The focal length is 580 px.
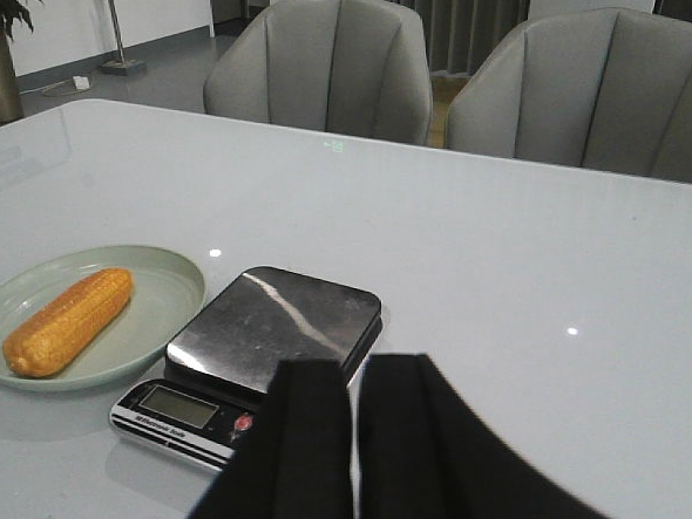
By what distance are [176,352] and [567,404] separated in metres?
0.299

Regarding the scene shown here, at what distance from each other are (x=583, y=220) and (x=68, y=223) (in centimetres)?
61.5

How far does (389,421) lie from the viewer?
9.0 cm

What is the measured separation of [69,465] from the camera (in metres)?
0.399

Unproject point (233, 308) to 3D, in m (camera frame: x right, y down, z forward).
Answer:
(-0.094, 0.041, 0.483)

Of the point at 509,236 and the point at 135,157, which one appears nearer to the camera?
the point at 509,236

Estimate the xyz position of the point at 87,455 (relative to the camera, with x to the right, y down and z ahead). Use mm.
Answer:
(-179, 136, 407)

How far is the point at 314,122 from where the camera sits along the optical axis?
1274mm

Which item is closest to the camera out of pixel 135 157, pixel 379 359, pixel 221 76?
pixel 379 359

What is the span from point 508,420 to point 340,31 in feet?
3.237

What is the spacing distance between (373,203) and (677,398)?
15.71 inches

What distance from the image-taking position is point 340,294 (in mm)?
500

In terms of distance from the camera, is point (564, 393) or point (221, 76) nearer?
point (564, 393)

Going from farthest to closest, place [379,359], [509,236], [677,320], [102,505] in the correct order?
[509,236] > [677,320] > [102,505] > [379,359]

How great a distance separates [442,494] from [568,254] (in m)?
0.600

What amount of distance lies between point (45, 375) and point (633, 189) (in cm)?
71.3

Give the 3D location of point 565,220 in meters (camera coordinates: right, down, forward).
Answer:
(0.262, -0.046, 0.694)

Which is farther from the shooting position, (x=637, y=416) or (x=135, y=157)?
(x=135, y=157)

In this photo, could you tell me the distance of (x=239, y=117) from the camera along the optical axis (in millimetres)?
1232

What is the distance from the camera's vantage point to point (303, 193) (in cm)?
75.8

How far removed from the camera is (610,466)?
0.400 meters

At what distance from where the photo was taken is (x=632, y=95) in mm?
1019

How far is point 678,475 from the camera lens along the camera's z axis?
395mm
